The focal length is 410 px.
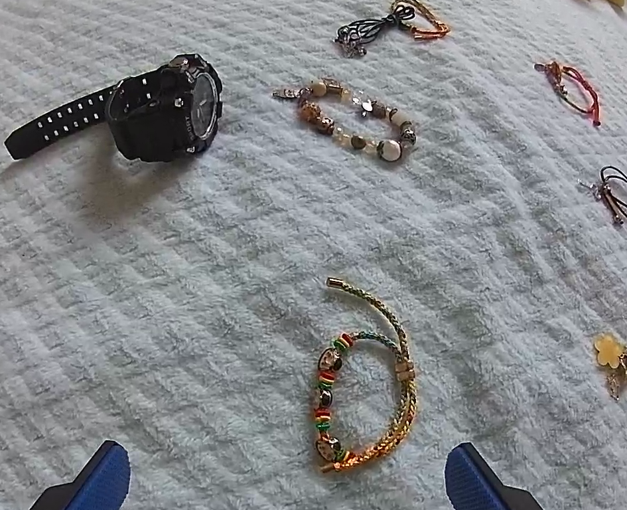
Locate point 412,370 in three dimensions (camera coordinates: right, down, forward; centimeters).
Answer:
(4.2, 4.7, 16.2)

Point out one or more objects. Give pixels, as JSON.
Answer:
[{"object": "braided bracelet", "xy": [365, 376]}]

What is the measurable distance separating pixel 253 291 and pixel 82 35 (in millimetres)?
282

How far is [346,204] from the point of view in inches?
7.96

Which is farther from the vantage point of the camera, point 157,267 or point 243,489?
point 157,267

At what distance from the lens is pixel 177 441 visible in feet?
0.467

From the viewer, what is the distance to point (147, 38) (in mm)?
264

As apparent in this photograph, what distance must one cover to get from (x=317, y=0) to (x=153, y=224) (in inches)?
9.73

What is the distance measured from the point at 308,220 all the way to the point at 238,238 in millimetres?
34

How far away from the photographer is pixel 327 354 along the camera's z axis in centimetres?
16.2

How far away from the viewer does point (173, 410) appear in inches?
5.81

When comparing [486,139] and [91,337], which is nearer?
[91,337]

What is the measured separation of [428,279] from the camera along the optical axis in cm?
18.7

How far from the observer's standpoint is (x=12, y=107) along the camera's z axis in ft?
0.749

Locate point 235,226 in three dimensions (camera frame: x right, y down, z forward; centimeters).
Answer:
(-3.7, -1.4, 19.0)

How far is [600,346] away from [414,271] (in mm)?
119

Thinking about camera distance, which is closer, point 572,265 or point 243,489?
point 243,489

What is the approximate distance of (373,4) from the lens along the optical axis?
30.4 cm
